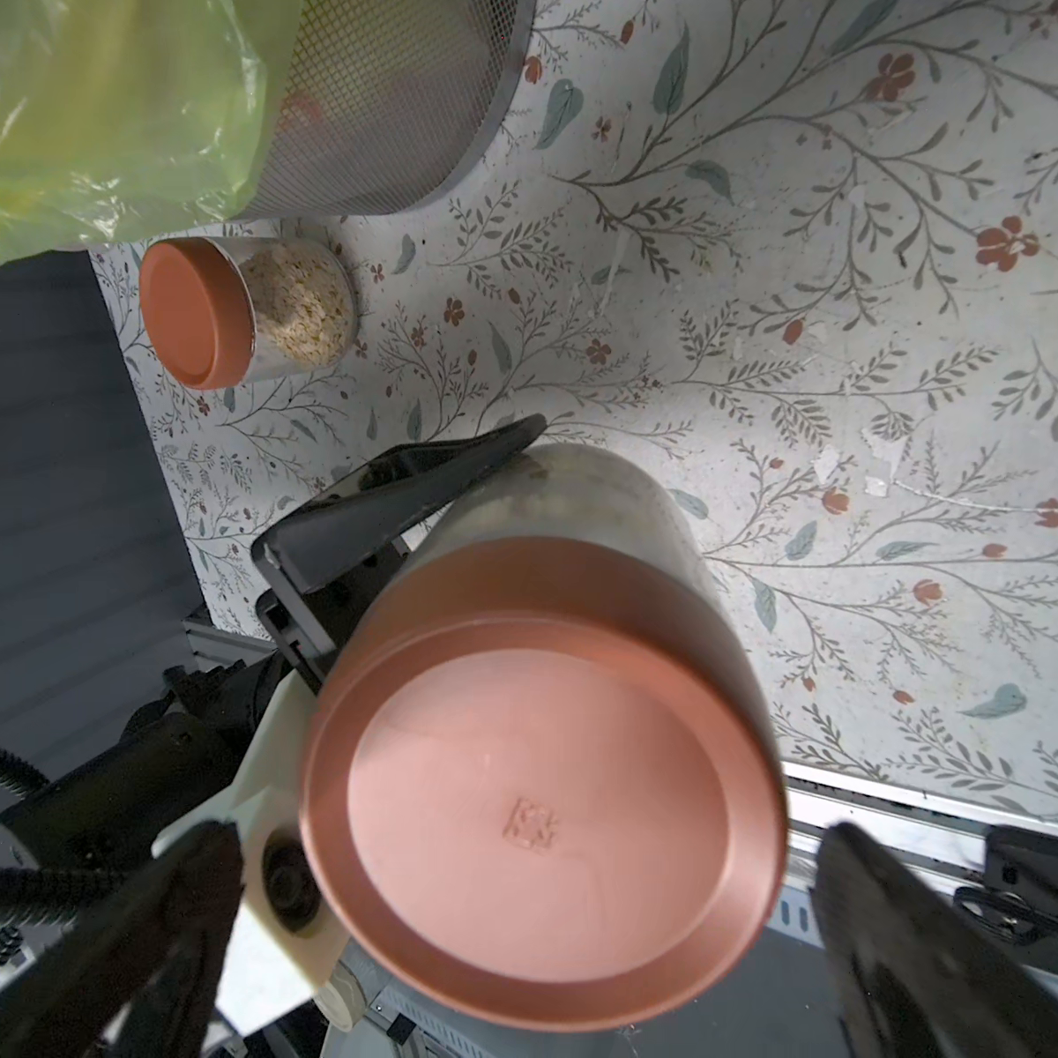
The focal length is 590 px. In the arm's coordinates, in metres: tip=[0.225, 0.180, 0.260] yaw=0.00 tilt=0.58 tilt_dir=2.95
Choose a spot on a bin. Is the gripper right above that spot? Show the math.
Bin: at (391, 102)
Spot straight below the gripper: (542, 848)
Error right in the image ≈ -0.182 m
Error up in the image ≈ 0.150 m
Image right, in the arm's axes = (cos(yaw), sin(yaw)) = (cos(0.00), sin(0.00)) = (1.000, 0.000)
Image up, in the arm's axes = (-sin(yaw), cos(yaw)) = (0.000, 1.000)
Move = error right × image right + error up × image up = -0.182 × (1.000, 0.000) + 0.150 × (0.000, 1.000) = (-0.182, 0.150) m
Goal = tip + move = (0.225, 0.180) + (-0.182, 0.150) = (0.043, 0.330) m
Distance to move = √((-0.182)² + 0.150²) = 0.236 m
Lined up (within 0.02 m)? 0.236 ≥ 0.02, so no
